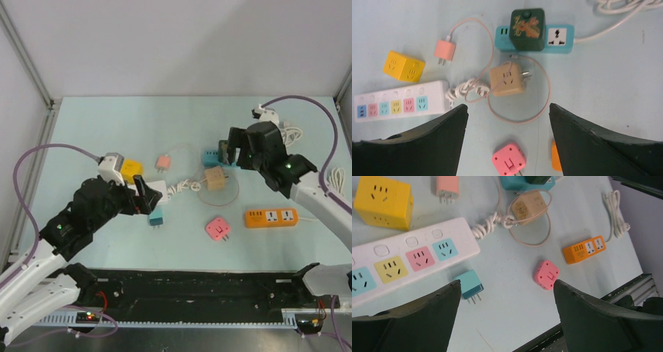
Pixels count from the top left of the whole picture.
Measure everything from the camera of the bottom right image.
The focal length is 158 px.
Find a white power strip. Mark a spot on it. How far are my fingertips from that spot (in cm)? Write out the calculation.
Where the fingertips would meet: at (507, 284), depth ≈ 14.9 cm
White power strip: at (414, 254), depth ≈ 25.2 cm
Ahead = object depth - fingertip depth = 25.2 - 14.9 = 10.3 cm
Right of the fingertips ≈ -15.0 cm
Down from the fingertips ≈ -3.4 cm
Distance = √(ahead² + right² + down²) = √(10.3² + (-15.0)² + (-3.4)²) = 18.5 cm
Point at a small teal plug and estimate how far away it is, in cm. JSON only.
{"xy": [468, 284], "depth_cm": 28.6}
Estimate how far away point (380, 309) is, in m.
0.243
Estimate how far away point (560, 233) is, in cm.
45.9
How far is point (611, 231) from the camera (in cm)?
58.2
